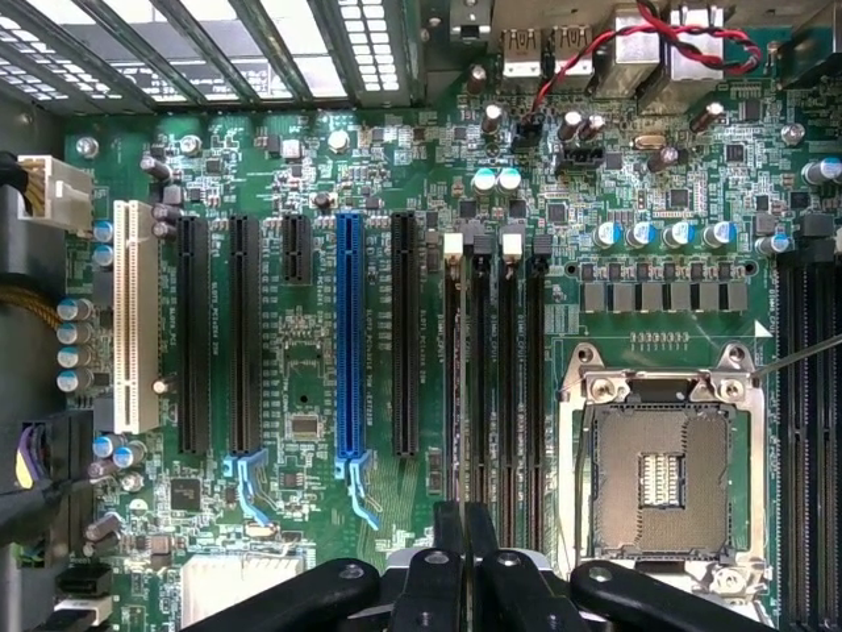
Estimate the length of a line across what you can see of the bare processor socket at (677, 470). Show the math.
Real size ≈ 7.7 cm
Edges: (559, 470), (765, 470)
Size in the image = 765 − 559 = 206 px
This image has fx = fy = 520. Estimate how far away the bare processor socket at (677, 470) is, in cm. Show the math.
Distance from the camera = focal length × real size ÷ size in the image = 520 × 7.7 ÷ 206 = 19.4 cm
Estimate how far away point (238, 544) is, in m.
0.20
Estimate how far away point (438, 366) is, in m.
0.20
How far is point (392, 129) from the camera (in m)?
0.20
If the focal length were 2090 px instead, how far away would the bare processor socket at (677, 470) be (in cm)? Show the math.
Distance from the camera = focal length × real size ÷ size in the image = 2090 × 7.7 ÷ 206 = 78.1 cm
